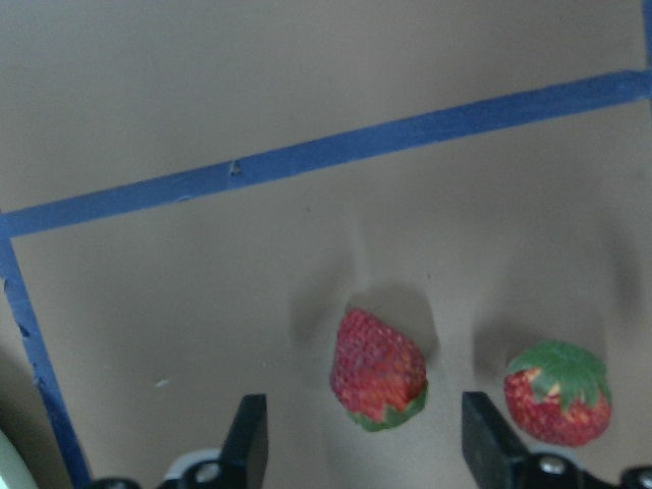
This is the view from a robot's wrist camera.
[INFO] camera-to-spot at pixel (546, 397) distance (cm): 14
[INFO] lens-to-spot at pixel (238, 222) distance (cm): 17
[INFO] distance from camera to the spot at pixel (285, 21) (cm): 15
[INFO] the spot at pixel (582, 266) range from camera (cm): 15
[INFO] camera-to-spot at pixel (559, 239) distance (cm): 15
[INFO] the spot at pixel (502, 219) camera depth (cm): 15
[INFO] lens-to-spot at pixel (579, 105) distance (cm): 15
